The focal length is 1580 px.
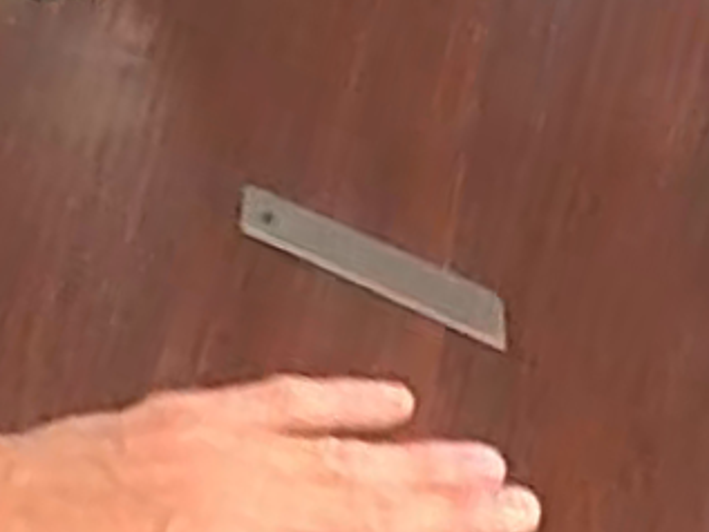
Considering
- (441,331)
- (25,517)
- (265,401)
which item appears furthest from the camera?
(441,331)

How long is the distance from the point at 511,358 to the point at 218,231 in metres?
0.11

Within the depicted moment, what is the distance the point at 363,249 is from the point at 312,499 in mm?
113

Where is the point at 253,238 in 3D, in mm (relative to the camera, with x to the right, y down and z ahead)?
(-34, -9, 531)

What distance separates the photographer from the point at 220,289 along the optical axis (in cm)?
51.7

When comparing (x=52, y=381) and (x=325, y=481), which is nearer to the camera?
(x=325, y=481)

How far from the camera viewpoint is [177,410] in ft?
1.47

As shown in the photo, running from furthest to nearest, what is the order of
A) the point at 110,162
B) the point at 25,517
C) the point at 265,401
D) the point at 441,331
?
the point at 110,162 → the point at 441,331 → the point at 265,401 → the point at 25,517

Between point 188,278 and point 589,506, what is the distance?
15.0 cm

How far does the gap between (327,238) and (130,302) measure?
2.71 inches

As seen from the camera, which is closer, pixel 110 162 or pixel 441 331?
pixel 441 331

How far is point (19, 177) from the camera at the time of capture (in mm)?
576

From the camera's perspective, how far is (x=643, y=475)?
474mm

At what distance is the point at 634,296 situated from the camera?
51.3 cm

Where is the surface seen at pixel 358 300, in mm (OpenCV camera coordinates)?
(1, 11, 515)

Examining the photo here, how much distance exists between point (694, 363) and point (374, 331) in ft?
0.33

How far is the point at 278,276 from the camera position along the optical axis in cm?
52.1

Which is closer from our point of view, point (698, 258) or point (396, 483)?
point (396, 483)

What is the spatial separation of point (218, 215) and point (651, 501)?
17.4 centimetres

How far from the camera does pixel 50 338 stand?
516 millimetres

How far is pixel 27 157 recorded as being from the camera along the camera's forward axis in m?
0.57

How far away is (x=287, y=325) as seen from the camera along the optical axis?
506mm

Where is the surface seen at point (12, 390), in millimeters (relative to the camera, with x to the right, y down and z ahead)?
(-112, 41, 515)
